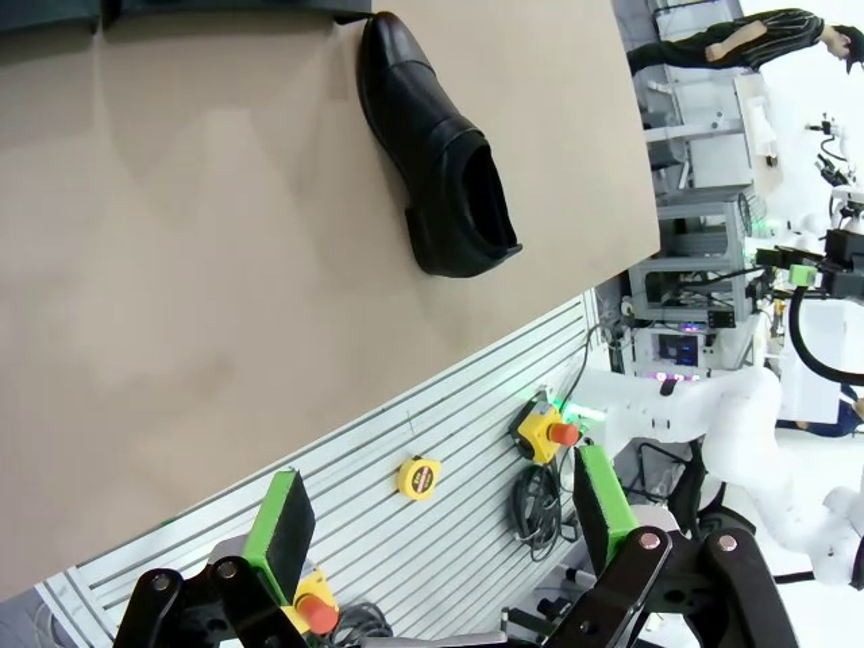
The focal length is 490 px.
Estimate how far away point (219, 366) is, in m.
0.358
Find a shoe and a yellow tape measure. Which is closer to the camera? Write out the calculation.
Shoe: pixel (438, 150), depth ~ 40.3 cm
Yellow tape measure: pixel (420, 477), depth ~ 66.3 cm
Depths: 40.3 < 66.3
Answer: shoe
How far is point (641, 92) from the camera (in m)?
2.873
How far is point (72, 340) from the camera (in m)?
0.279
